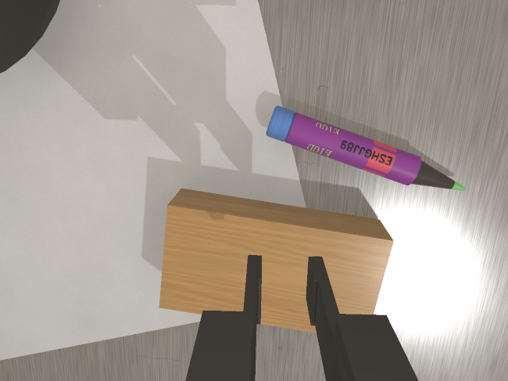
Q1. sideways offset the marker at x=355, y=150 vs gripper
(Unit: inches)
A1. 1.4 in to the right, more or less.

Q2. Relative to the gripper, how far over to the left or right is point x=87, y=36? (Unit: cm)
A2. Looks like 9.6 cm to the left.

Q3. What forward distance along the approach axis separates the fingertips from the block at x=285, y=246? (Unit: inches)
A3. 1.4 in more.

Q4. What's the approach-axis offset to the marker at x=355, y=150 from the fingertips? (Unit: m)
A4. Estimated 0.048 m.

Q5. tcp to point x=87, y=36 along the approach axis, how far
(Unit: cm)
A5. About 6.9 cm, forward only.

